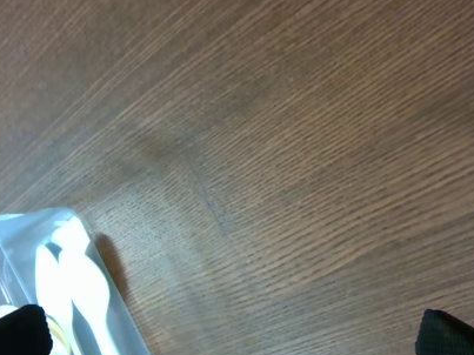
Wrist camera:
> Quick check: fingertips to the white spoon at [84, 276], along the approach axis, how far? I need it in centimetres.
That'd be 14.0 cm.
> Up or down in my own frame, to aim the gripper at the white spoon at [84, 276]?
Go down.
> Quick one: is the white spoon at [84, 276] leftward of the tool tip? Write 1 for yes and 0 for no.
1
